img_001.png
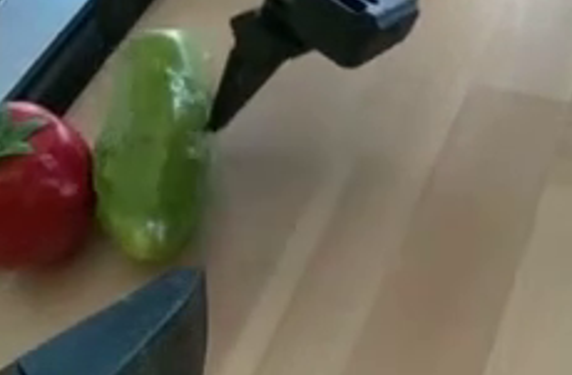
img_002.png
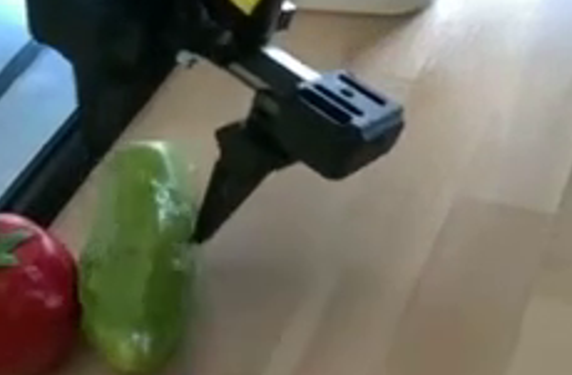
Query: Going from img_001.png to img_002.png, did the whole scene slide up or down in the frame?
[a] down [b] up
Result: a
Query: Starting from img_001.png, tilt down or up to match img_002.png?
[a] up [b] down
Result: a
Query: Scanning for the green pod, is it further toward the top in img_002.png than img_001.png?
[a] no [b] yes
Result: a
